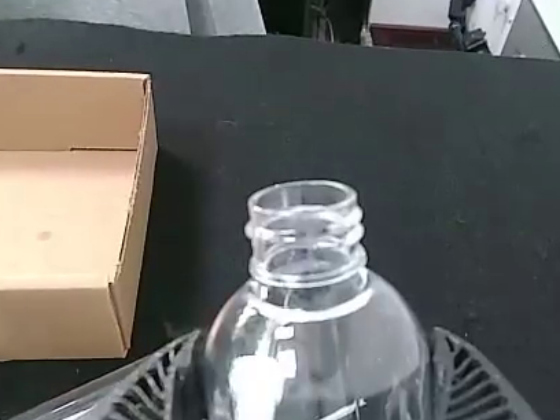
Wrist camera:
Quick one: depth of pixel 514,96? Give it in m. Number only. 0.410
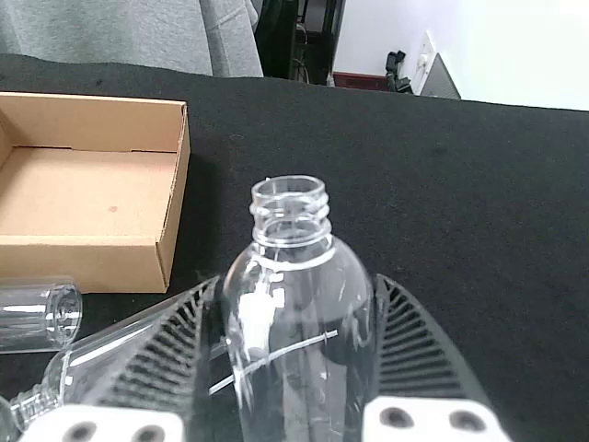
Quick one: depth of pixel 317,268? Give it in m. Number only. 0.113
